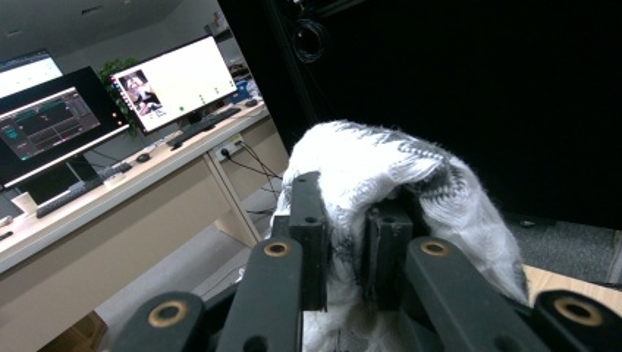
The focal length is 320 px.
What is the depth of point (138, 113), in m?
1.742
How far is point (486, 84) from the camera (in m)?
1.006
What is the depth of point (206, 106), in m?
1.906
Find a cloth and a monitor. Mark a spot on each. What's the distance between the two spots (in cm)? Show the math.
Cloth: at (370, 159), depth ≈ 8.6 cm
Monitor: at (175, 82), depth ≈ 179.6 cm
Offset across the image ≈ 94.3 cm
Depth offset = 179.6 − 8.6 = 171.0 cm
Distance = √(offset across the image² + depth offset²) = √(94.3² + 171.0²) = 195.3 cm
